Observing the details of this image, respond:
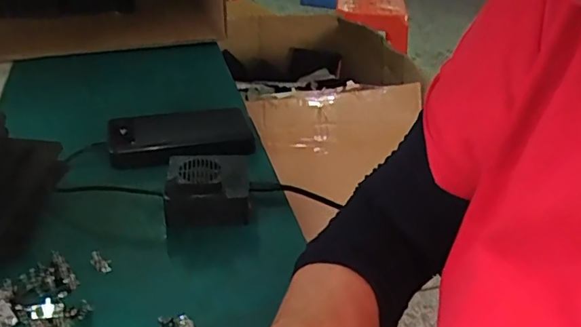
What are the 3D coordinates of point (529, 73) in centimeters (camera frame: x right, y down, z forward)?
(10.8, -4.1, 24.1)

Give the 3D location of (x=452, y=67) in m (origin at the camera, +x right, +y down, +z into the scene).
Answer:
(0.096, -0.057, 0.316)

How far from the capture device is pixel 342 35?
4.702 ft

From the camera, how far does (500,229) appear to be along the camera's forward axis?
26.2 centimetres

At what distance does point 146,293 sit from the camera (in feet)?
1.379

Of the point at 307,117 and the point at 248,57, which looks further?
the point at 248,57

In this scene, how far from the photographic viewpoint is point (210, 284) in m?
0.434

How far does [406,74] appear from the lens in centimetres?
109.7

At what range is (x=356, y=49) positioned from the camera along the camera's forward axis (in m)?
1.466

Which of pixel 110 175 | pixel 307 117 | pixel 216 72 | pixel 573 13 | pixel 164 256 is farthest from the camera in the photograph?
pixel 307 117

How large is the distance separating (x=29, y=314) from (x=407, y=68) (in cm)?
88.9

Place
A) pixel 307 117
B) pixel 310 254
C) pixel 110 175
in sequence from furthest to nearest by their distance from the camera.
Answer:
pixel 307 117, pixel 110 175, pixel 310 254

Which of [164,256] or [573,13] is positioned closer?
[573,13]

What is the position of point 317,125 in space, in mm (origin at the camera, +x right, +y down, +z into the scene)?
(51, -73, 1009)

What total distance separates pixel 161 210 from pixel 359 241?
20.2 centimetres

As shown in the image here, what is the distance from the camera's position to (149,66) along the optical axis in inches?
31.12

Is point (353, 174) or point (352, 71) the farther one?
point (352, 71)

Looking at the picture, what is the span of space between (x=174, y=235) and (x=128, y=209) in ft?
0.158

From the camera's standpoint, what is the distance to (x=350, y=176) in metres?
1.052

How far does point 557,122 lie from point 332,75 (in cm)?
123.6

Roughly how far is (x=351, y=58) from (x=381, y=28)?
0.440 meters

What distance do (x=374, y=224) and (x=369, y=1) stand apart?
5.626 feet

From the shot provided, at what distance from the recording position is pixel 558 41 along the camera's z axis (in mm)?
229
